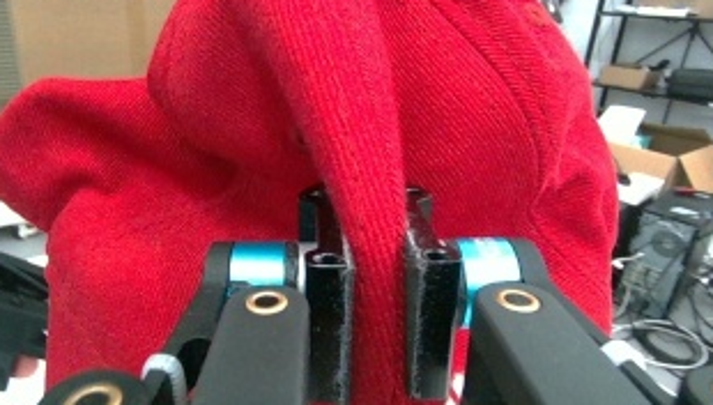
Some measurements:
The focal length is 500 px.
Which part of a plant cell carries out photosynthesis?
The chloroplast
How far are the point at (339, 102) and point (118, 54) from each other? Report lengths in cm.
~198.3 cm.
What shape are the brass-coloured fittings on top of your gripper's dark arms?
They are round rings with a hole in the middle.
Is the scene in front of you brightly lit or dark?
Brightly lit
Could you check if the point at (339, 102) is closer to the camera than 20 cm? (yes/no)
Yes.
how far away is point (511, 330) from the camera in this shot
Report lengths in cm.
~6.6 cm.
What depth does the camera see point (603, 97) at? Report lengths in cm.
~303.2 cm.
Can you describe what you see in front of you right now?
My gripper's two black jaws are on either side of a fold of red, ribbed-looking fabric that fills most of the view. Behind it is a cluttered room with an open cardboard box, shelving and tangled cables on the right.
